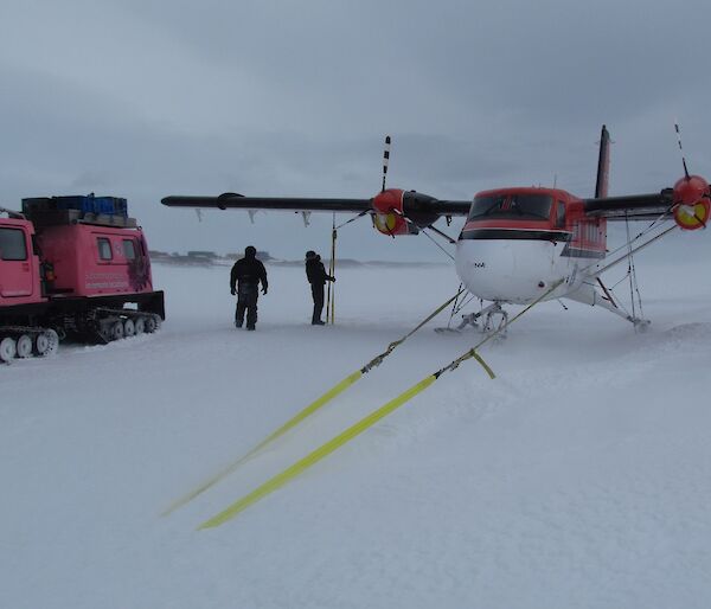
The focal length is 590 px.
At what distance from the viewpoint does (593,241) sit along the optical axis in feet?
41.0

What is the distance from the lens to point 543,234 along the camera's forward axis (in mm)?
10062

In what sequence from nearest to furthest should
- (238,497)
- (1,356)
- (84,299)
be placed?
1. (238,497)
2. (1,356)
3. (84,299)

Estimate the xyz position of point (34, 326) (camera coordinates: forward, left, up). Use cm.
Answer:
(1103, 599, -41)

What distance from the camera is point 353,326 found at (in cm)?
1402

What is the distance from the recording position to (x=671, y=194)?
414 inches

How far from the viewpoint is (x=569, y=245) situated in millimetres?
10875

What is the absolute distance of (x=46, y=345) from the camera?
10594mm

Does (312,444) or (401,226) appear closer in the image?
(312,444)

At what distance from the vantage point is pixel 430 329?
44.3ft

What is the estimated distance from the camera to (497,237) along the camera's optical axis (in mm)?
9773

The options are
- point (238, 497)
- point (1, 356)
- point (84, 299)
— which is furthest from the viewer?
point (84, 299)

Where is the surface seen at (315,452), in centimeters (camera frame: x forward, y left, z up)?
(433, 29, -108)

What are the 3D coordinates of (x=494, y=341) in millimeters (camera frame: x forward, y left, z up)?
(10422, -2457, -659)

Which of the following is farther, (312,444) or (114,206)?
(114,206)

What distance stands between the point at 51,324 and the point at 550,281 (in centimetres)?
966

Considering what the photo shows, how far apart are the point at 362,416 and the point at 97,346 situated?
798 cm

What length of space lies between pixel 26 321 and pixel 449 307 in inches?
621

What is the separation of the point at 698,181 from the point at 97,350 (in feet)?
37.0

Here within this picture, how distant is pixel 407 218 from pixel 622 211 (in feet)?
14.4

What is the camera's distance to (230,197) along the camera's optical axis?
1506 centimetres

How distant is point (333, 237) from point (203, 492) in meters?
10.7
